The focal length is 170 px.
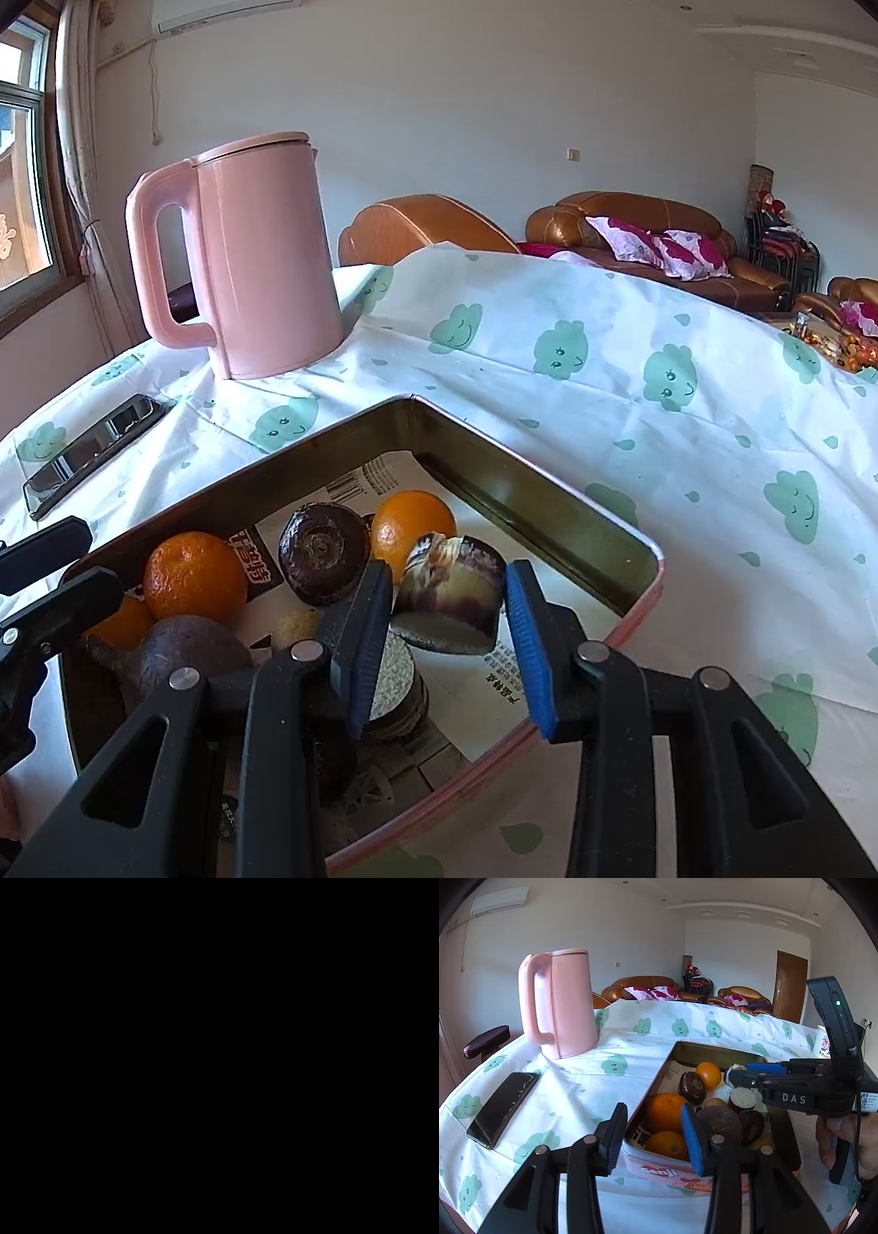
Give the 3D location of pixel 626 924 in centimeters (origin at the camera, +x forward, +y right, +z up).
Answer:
(222.4, -50.4, 258.8)

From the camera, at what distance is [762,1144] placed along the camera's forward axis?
12.2cm

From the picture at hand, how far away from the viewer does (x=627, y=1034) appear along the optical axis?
0.38 m

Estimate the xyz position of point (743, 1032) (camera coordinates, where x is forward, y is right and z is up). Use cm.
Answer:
(42.0, 25.4, 9.2)

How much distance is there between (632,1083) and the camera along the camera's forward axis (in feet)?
0.77

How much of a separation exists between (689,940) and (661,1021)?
4.87 m

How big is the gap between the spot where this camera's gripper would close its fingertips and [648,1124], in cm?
2.8

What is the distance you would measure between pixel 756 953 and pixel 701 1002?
2139 mm

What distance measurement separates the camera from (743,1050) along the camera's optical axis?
1.135 ft

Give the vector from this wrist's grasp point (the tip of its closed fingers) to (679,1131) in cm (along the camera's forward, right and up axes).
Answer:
(1.1, 2.3, -2.4)

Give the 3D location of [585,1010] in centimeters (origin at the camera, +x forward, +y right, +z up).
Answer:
(30.6, -13.7, 11.2)

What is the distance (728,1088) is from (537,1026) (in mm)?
315

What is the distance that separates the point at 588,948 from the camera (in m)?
1.95

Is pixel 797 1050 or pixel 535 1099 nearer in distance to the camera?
pixel 535 1099

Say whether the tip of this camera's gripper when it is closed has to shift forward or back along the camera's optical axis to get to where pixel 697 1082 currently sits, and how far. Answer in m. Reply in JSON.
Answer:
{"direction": "forward", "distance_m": 0.069}

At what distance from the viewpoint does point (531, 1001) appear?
0.639 ft

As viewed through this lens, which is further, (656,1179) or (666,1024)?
(666,1024)

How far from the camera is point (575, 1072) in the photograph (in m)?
0.25

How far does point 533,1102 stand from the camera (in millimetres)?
187

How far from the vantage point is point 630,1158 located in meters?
0.10

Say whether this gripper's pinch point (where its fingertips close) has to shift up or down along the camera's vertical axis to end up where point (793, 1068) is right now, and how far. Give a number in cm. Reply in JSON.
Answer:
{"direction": "up", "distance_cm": 3.1}

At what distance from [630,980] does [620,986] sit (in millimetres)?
266

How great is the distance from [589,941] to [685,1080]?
9.041 ft

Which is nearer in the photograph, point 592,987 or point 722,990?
point 592,987

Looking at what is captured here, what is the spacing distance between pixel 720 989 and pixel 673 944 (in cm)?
170.5

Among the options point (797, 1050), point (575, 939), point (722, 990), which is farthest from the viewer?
point (722, 990)

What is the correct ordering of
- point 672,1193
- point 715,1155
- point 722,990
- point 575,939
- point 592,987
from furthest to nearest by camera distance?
point 722,990 > point 592,987 > point 575,939 > point 672,1193 > point 715,1155
